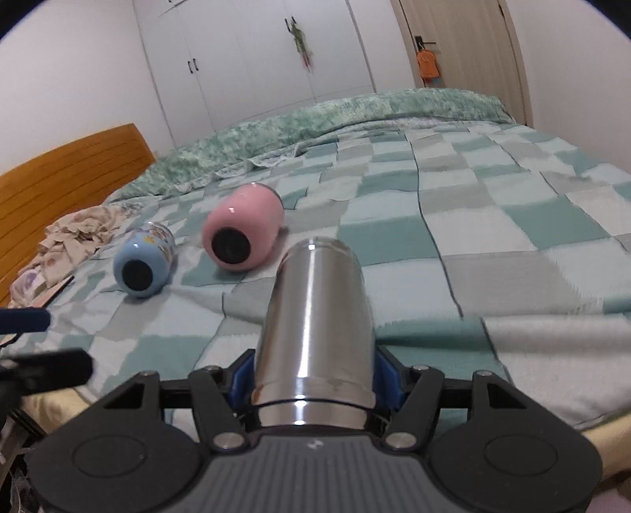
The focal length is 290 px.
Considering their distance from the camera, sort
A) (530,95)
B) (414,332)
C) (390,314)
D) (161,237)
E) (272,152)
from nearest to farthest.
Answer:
(414,332)
(390,314)
(161,237)
(272,152)
(530,95)

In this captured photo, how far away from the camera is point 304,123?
3.149ft

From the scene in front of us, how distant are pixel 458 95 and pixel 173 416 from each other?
1.21m

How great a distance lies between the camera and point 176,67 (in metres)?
1.76

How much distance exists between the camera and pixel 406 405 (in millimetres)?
71

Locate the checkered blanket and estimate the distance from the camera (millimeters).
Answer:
(493, 253), 229 millimeters

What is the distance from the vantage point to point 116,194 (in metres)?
1.14

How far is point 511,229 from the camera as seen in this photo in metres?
0.25

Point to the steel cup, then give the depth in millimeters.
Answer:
(316, 320), 121 millimeters

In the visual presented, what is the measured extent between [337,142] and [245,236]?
713 mm

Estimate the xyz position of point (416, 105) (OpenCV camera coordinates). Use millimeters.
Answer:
(334, -608, 826)

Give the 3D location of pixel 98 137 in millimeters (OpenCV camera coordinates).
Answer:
(-1451, -971, 1345)

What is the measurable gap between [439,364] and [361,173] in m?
0.48

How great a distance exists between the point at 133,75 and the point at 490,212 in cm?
273.3

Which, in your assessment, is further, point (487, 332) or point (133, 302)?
point (133, 302)

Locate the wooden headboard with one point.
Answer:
[59,190]

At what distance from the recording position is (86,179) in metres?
1.25

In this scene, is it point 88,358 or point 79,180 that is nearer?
point 88,358

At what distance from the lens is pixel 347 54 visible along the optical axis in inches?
63.75

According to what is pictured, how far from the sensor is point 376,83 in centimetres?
172.1
